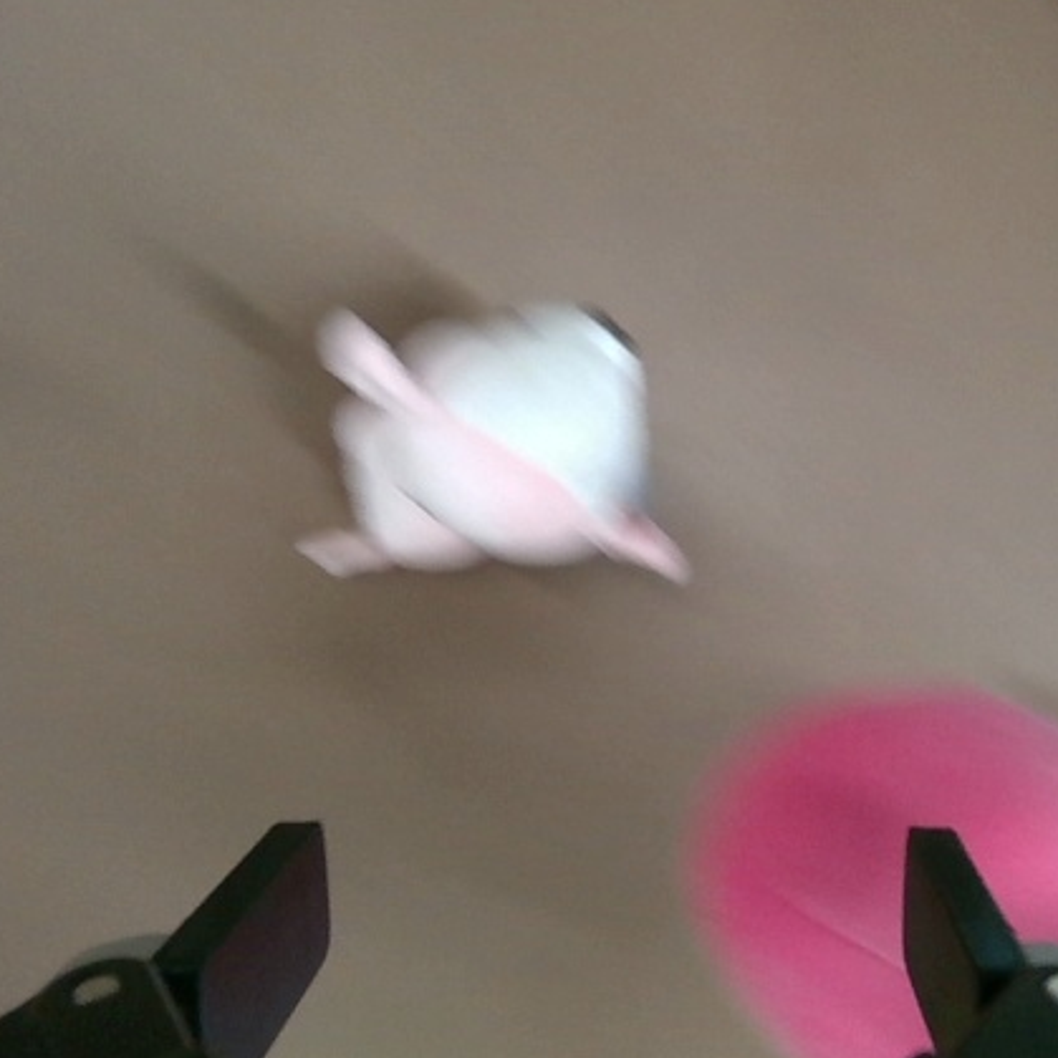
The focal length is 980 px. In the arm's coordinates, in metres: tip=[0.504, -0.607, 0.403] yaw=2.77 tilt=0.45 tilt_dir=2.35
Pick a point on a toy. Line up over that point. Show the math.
Toy: pixel (493, 440)
Going straight down, the gripper lands at: (355, 462)
Offset right in the image ≈ 0.041 m
Offset up in the image ≈ 0.031 m
Image right, in the arm's axes = (cos(yaw), sin(yaw)) = (cos(2.77), sin(2.77)) = (-0.932, 0.363)
Image up, in the arm's axes = (-sin(yaw), cos(yaw)) = (-0.363, -0.932)
Move = offset right · image right + offset up · image up = 0.041 · (-0.932, 0.363) + 0.031 · (-0.363, -0.932) = (-0.049, -0.014) m
Target = tip + move = (0.504, -0.607) + (-0.049, -0.014) = (0.455, -0.621) m
Length of the move = √((-0.049)² + (-0.014)²) = 0.051 m
Already lined up (within 0.02 m)? 0.051 ≥ 0.02, so no
